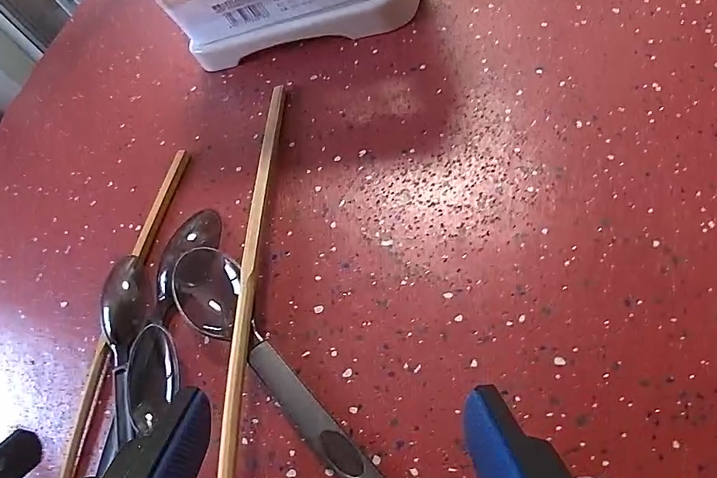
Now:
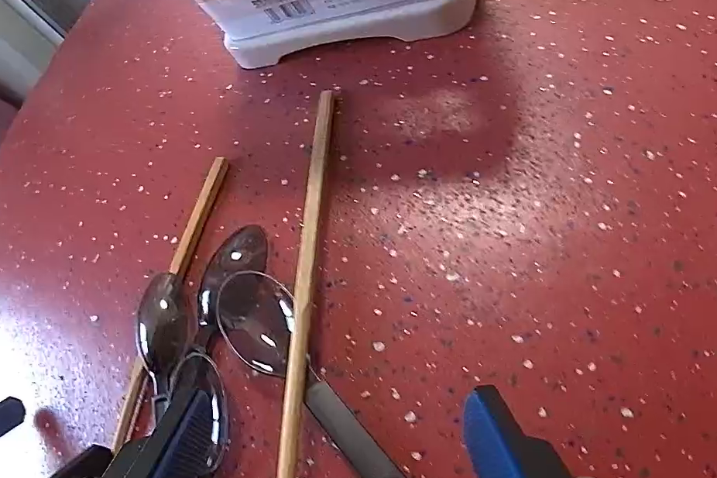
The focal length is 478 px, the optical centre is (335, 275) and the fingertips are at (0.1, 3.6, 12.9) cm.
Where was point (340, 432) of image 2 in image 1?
[282, 391]
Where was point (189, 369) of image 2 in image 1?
[146, 340]
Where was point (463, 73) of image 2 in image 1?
[404, 63]
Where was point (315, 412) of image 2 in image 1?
[259, 373]
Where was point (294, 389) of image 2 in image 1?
[238, 350]
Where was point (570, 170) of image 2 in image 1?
[500, 141]
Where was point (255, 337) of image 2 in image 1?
[205, 305]
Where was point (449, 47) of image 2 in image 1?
[393, 42]
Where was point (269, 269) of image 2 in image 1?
[222, 246]
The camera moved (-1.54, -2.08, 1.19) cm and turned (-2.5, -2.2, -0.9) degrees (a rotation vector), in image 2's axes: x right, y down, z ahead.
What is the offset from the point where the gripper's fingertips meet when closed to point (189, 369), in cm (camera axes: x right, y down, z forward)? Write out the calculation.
Same point in image 1: (146, 340)
Lens distortion: small
With the camera's turn undone = (146, 340) rotated by (2.5, 2.2, 0.9) degrees = (167, 315)
Disparity in y = 315 - 369 = -54 px
Pixels from centre = 315 - 275 = 40 px
Depth = (focal length * move down - pixels from centre * move ahead) / disparity = (478 * (-2.08) - 40 * 1.19) / (-54) = (-994.24 - 47.6) / (-54) = -1041.84 / (-54) = 19.3 cm
Right of the camera ~ -6.2 cm
Down from the camera ~ 4.0 cm
From the fingertips = (right, down, depth) - fingertips = (-6.2, 4.0, 19.3) - (0.1, 3.6, 12.9) = (-6.3, 0.4, 6.4) cm
Would closing now pinch that exact spot? no
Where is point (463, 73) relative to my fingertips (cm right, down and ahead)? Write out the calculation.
Same point in image 1: (404, 63)
Lens distortion: noticeable, but triangulation still works here
With the camera's turn undone = (404, 63) rotated by (2.5, 2.2, 0.9) degrees = (428, 37)
Disparity in y = 37 - 73 = -36 px
Pixels from centre = 37 - 275 = -238 px
Depth = (focal length * move down - pixels from centre * move ahead) / disparity = (478 * (-2.08) - (-238) * 1.19) / (-36) = (-994.24 - (-283.22)) / (-36) = -711.02 / (-36) = 19.8 cm
Right of the camera ~ 5.8 cm
Down from the camera ~ -9.2 cm
From the fingertips = (right, down, depth) - fingertips = (5.8, -9.2, 19.8) - (0.1, 3.6, 12.9) = (5.7, -12.8, 6.9) cm
Would closing now pinch that exact spot? no
